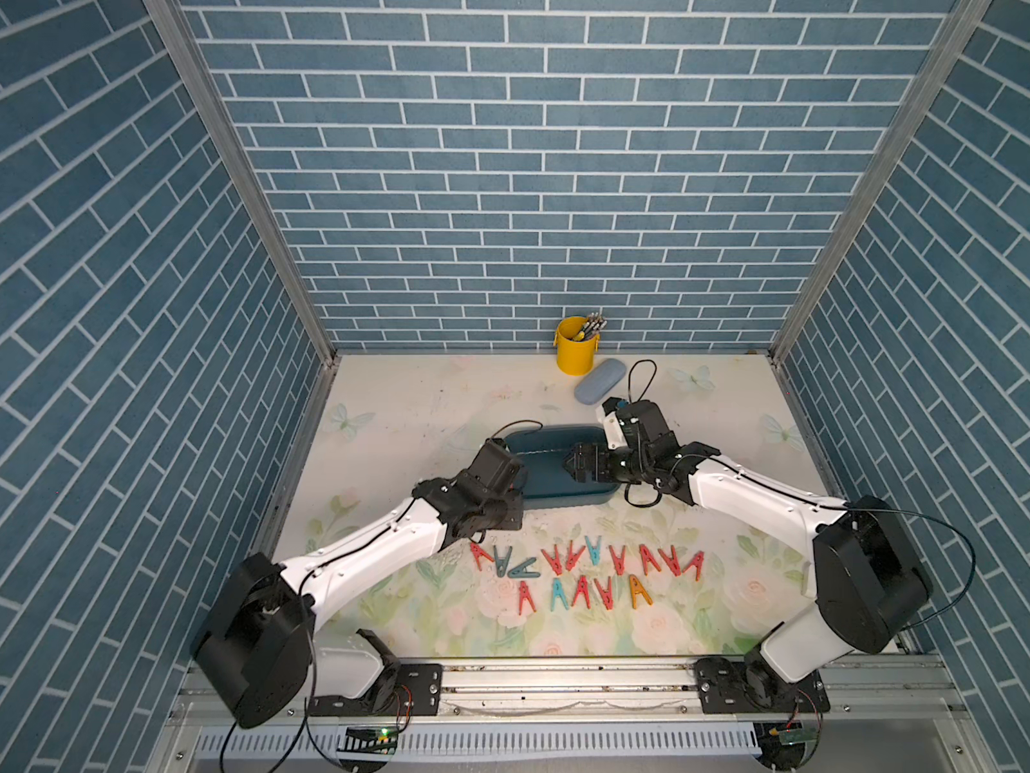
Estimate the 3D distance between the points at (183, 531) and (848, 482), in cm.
125.4
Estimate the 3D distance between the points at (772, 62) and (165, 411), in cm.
110.6
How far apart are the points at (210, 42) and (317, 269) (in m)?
0.424
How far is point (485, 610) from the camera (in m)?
0.833
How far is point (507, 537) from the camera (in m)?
0.919
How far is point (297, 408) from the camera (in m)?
1.134
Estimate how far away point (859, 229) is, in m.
0.970
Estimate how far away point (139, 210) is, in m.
0.669
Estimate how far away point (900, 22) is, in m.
0.739
